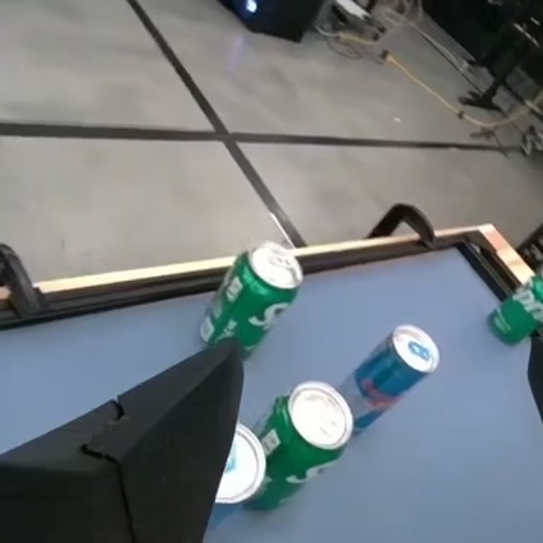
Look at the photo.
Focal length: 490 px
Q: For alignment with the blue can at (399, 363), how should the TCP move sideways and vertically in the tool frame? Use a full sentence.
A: The offset is 0.041 m to the right and 0.175 m down.
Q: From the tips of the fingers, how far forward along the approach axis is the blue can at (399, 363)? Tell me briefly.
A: 0.298 m in the pointing direction.
